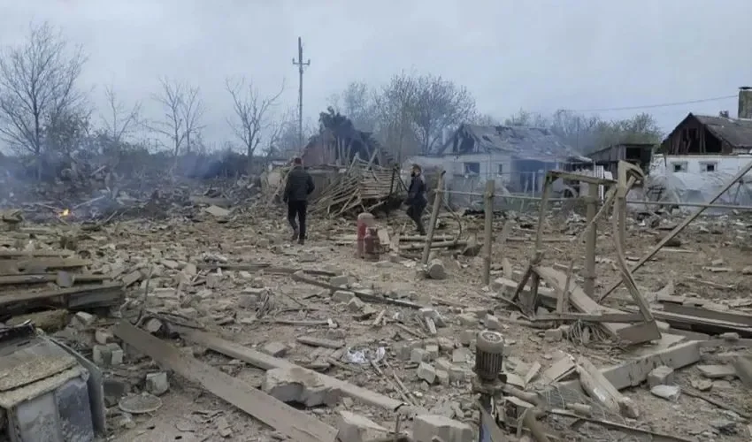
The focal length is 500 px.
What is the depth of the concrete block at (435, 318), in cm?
570.3
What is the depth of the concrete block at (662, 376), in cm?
431.2
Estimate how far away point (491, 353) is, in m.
2.877
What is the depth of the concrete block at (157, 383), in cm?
403.5
